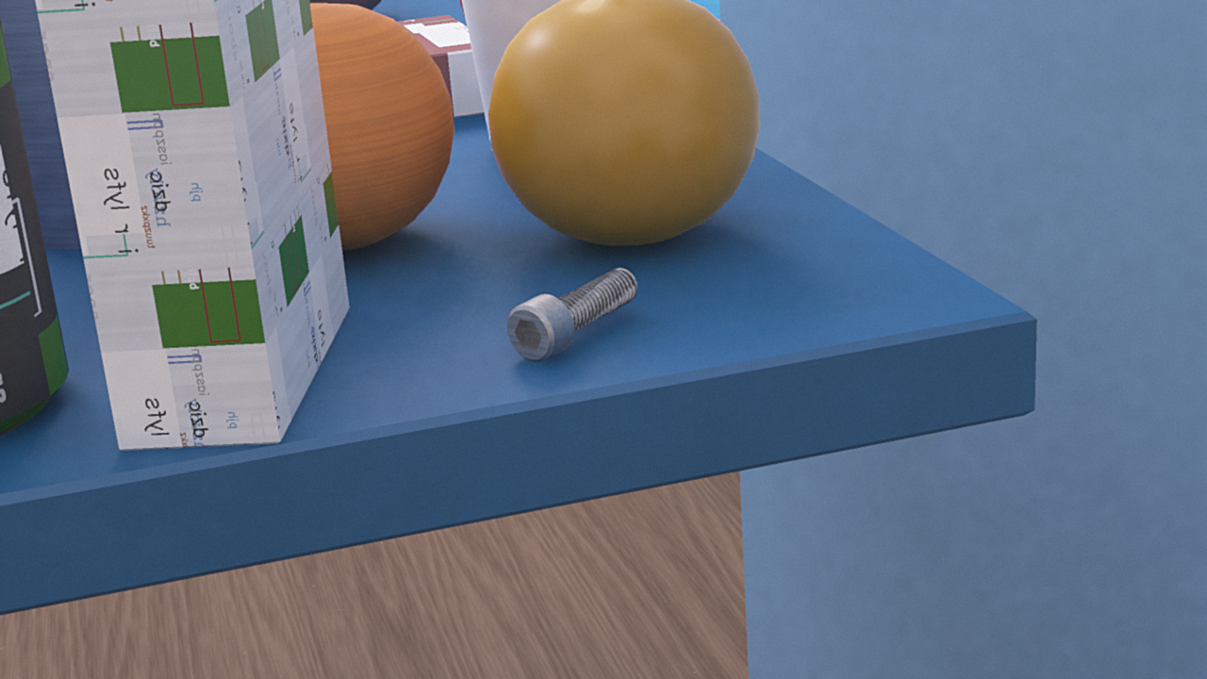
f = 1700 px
(1) What's the depth to the bolt seen at 566,315 (mm)? Roughly is fine. Answer in a sentence.
Solution: The depth is 432 mm.
(2) Could you check which is nearer to the camera, pixel 280,367 or pixel 753,103? Tell me briefly.
Solution: Pixel 280,367, by the look of it.
(3) Pick the farther one: pixel 764,114 or pixel 624,137. Tell me briefly.
Solution: Looks like pixel 764,114.
(4) What is the direct line distance between pixel 726,9 and the bolt seen at 566,315 (mm)? Roughly is fine. Tell me briefly.
Solution: Straight line: 771 mm.
(5) For pixel 391,460 and pixel 726,9, whose distance to the camera is larger? Answer in a sentence.
Solution: The farther one is pixel 726,9.
